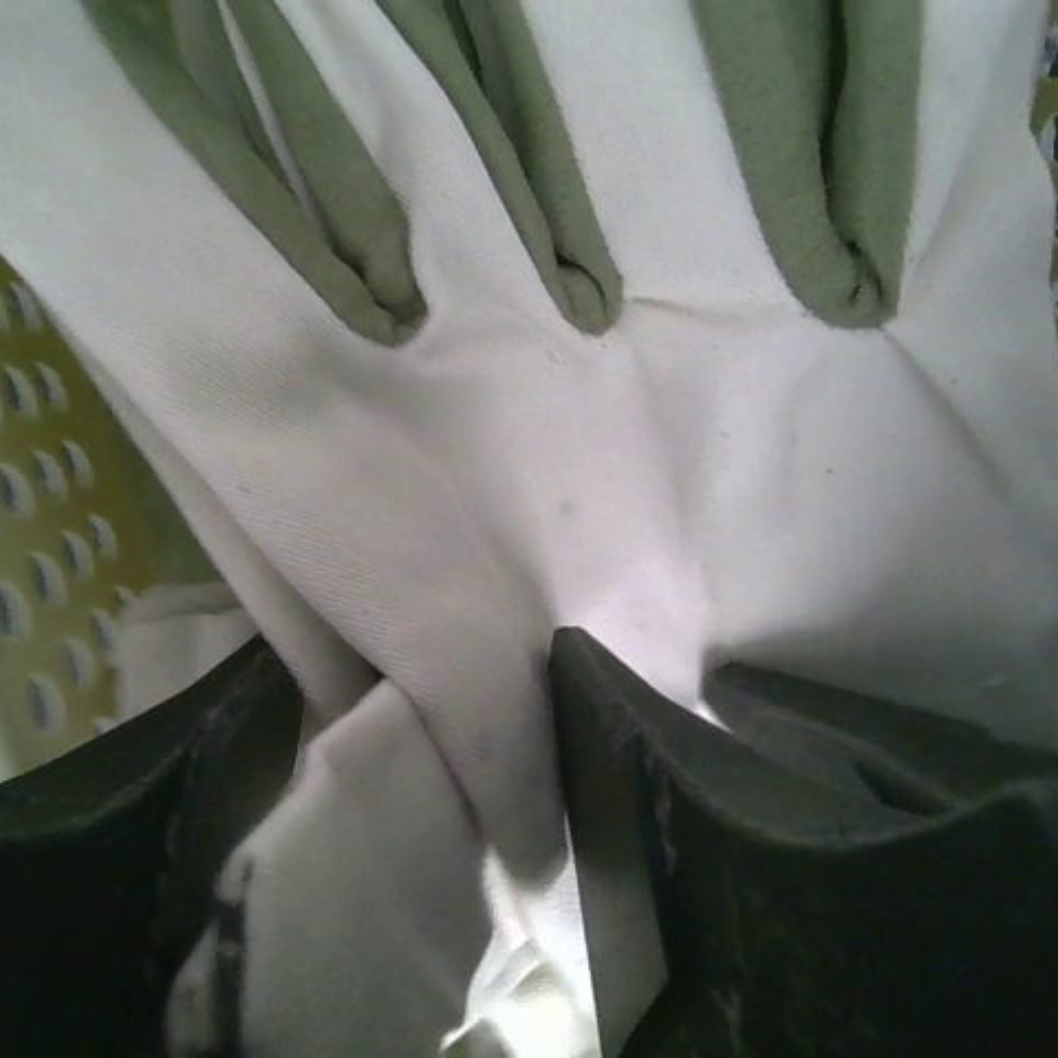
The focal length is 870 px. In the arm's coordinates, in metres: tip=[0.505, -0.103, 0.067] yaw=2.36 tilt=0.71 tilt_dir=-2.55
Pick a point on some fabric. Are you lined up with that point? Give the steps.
Fabric: at (463, 439)
Where the gripper would land, going straight down: (426, 645)
Error right in the picture ≈ 0.004 m
Error up in the picture ≈ 0.036 m
Picture right, in the arm's axes = (cos(yaw), sin(yaw)) = (cos(2.36), sin(2.36)) = (-0.710, 0.704)
Picture up, in the arm's axes = (-sin(yaw), cos(yaw)) = (-0.704, -0.710)
Move = error right * picture right + error up * picture up = 0.004 * (-0.710, 0.704) + 0.036 * (-0.704, -0.710) = (-0.028, -0.023) m
New position = tip + move = (0.505, -0.103) + (-0.028, -0.023) = (0.477, -0.126) m
Distance to move = sqrt((-0.028)^2 + (-0.023)^2) = 0.036 m
Lined up (within 0.02 m)? 0.036 >= 0.02, so no
